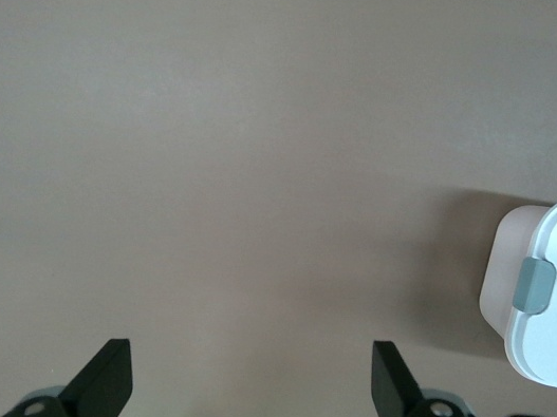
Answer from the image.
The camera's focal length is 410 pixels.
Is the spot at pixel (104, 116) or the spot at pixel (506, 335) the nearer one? spot at pixel (506, 335)
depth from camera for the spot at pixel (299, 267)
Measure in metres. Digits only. 0.633
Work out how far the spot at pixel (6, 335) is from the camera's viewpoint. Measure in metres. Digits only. 0.648
